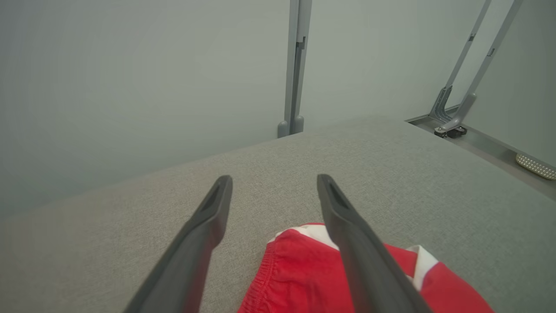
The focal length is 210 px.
the spot at [311, 47] distance to camera = 647 millimetres
the spot at [402, 110] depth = 1055 millimetres
the spot at [439, 30] or the spot at [283, 96] farther away = The spot at [439, 30]
deeper of the spot at [422, 107] and the spot at [414, 198] = The spot at [422, 107]
depth to the spot at [89, 133] = 489 millimetres
